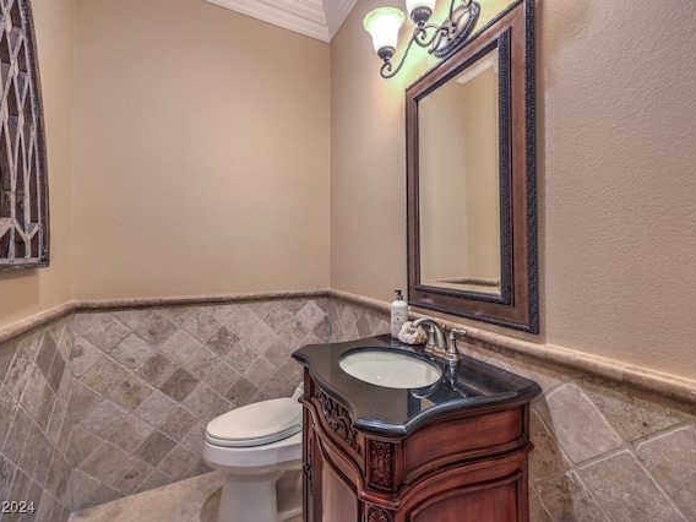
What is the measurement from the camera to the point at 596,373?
0.77m

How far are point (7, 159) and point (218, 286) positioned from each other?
104 centimetres

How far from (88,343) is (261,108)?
157 centimetres

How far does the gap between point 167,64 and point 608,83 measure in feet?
6.67

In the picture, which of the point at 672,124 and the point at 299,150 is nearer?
the point at 672,124

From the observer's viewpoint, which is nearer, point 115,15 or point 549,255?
point 549,255

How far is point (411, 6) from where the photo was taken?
3.89 feet

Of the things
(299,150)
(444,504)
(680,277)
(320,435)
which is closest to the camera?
(680,277)

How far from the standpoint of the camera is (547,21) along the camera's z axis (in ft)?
2.92

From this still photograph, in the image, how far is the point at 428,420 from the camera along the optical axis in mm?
761

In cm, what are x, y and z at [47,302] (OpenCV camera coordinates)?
(-122, 17, 144)

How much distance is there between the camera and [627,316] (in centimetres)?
73

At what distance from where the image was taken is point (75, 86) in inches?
67.2

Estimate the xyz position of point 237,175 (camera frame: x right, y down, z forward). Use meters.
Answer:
(-0.65, -0.50, 2.03)

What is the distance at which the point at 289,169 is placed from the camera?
2168 millimetres

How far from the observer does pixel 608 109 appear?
769mm

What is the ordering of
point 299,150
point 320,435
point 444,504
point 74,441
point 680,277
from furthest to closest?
point 299,150 → point 74,441 → point 320,435 → point 444,504 → point 680,277

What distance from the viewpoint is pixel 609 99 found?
0.77 metres

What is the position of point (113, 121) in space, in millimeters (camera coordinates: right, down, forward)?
(-1185, -703, 1774)

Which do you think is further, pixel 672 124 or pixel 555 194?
pixel 555 194

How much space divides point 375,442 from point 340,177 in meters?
1.66

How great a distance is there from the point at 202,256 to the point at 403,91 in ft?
4.46

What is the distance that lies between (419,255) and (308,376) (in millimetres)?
643
